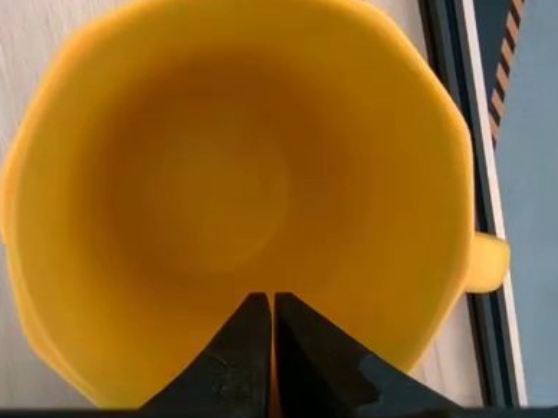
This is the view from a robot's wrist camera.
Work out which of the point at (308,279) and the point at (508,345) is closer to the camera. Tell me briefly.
The point at (308,279).
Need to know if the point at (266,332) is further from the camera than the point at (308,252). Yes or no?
No.
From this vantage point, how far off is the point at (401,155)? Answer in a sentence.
It's 11.1 cm away.
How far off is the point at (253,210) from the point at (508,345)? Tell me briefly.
Roughly 30.7 cm in a straight line.
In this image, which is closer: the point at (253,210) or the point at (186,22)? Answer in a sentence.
Pretty sure it's the point at (186,22).
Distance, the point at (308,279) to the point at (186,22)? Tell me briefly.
Straight line: 8.9 cm.
